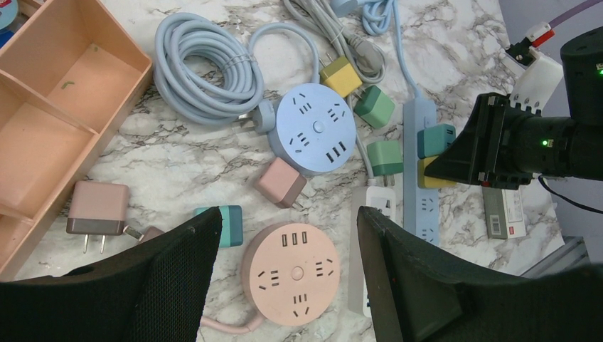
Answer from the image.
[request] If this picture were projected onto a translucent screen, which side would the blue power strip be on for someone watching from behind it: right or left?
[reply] left
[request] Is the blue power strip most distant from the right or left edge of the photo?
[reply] left
